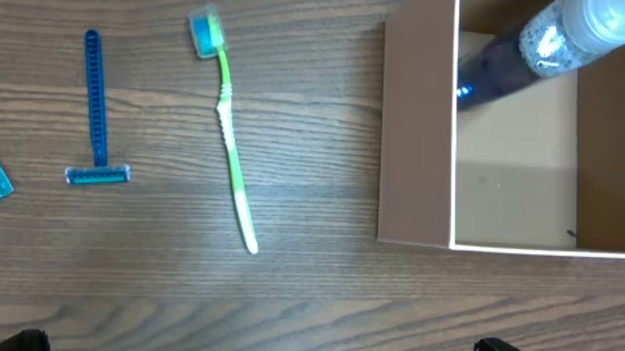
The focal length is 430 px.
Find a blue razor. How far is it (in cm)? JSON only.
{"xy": [100, 174], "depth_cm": 30.6}
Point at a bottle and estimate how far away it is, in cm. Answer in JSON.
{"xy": [596, 19], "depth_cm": 24.0}
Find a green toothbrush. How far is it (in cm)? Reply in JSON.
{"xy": [206, 28], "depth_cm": 32.3}
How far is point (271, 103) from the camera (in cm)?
34.0
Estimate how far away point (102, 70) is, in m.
0.319
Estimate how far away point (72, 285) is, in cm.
31.0
